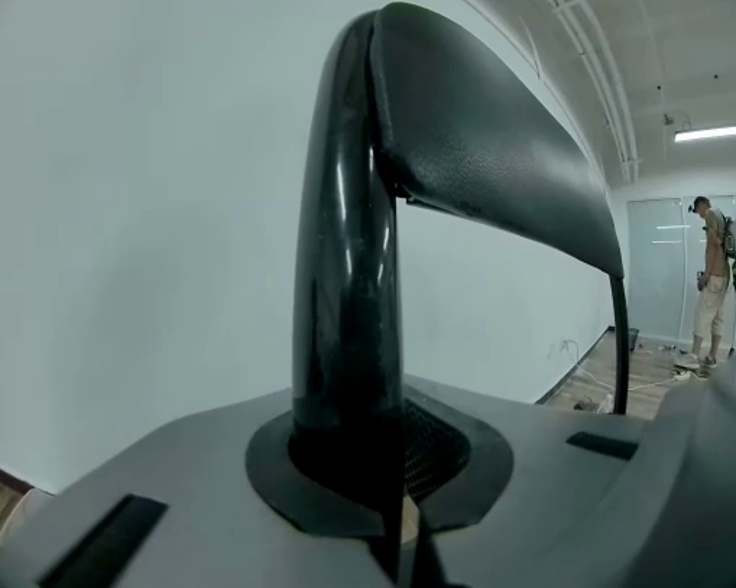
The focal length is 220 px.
is the surface at (211, 353) nearer to camera compared to the surface at (505, 280)
Yep.
is the surface at (188, 234) nearer to camera compared to the surface at (472, 341)
Yep.
is the surface at (540, 363) nearer to camera compared to the surface at (444, 318)
Nope.
